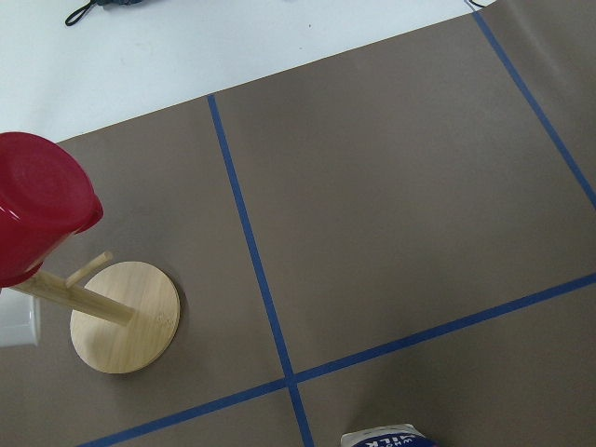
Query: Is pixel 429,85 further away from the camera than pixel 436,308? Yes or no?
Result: yes
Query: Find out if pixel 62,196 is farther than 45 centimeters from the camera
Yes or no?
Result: no
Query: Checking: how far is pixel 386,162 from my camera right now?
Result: roughly 54.3 centimeters
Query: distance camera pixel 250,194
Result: roughly 54.5 centimeters
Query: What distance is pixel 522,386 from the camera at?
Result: roughly 43.8 centimeters
